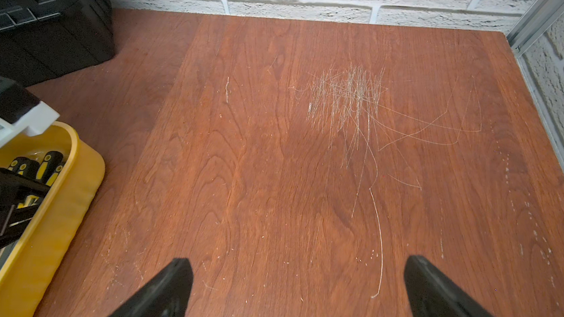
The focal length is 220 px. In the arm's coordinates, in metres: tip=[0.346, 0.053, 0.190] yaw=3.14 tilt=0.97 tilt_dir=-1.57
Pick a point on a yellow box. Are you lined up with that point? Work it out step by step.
Yellow box: pixel (51, 239)
Where the gripper would land, going straight down: (302, 274)
Error right in the image ≈ -0.274 m
Error up in the image ≈ 0.030 m
Image right, in the arm's axes = (cos(yaw), sin(yaw)) = (cos(3.14), sin(3.14)) = (-1.000, 0.002)
Image up, in the arm's axes = (-sin(yaw), cos(yaw)) = (-0.002, -1.000)
Move = error right × image right + error up × image up = -0.274 × (-1.000, 0.002) + 0.030 × (-0.002, -1.000) = (0.274, -0.031) m
Target = tip + move = (0.346, 0.053) + (0.274, -0.031) = (0.620, 0.022) m
Length of the move = √(0.274² + (-0.031)²) = 0.276 m
Lined up (within 0.02 m)? 0.276 ≥ 0.02, so no
